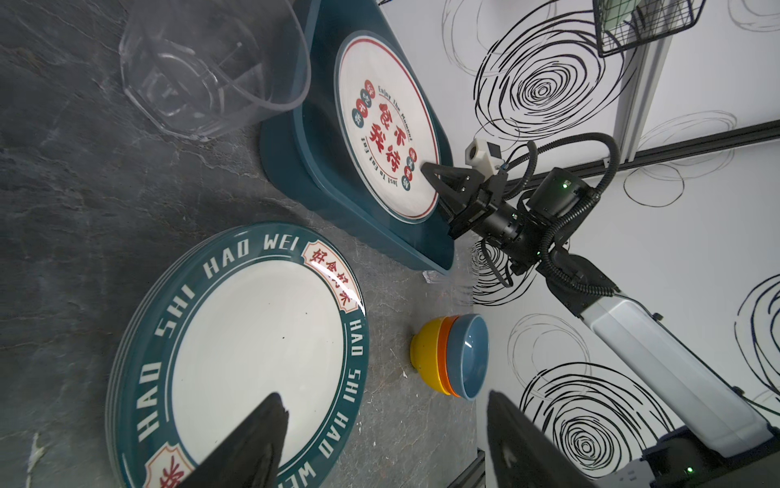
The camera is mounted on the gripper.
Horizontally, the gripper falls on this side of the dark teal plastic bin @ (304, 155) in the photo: right
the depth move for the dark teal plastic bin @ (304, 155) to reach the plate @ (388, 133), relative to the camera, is farther
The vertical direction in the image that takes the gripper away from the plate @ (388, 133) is down.
